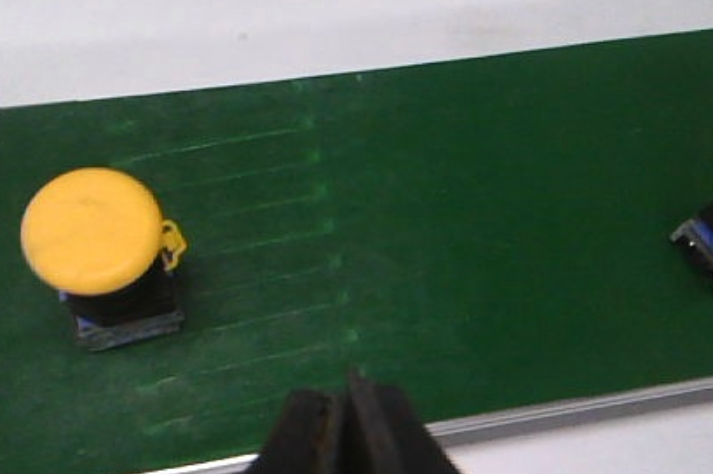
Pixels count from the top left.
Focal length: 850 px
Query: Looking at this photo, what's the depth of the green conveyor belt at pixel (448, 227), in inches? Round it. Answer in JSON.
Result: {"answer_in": 13}
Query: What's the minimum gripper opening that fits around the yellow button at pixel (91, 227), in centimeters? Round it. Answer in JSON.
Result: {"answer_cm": 4}
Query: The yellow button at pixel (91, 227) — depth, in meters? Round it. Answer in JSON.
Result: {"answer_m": 0.24}
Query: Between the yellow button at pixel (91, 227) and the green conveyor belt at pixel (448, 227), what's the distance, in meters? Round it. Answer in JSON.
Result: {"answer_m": 0.14}
